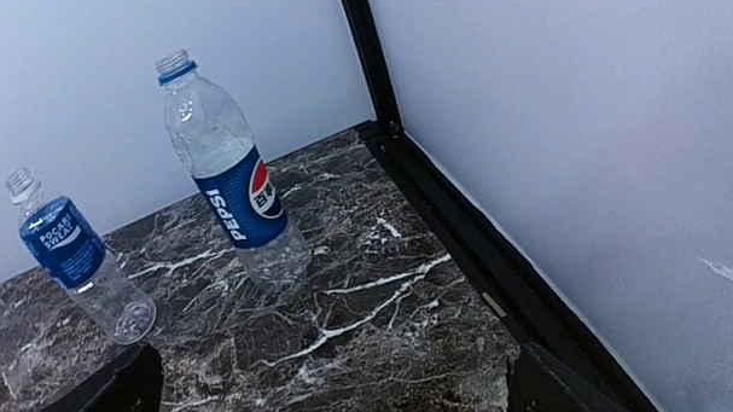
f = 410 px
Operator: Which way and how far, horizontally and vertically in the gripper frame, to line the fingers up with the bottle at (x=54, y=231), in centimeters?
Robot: 24.1 left, then 9.3 down
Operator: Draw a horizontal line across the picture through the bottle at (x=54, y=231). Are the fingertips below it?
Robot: yes
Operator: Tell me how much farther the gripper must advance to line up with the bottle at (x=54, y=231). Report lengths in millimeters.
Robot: 179
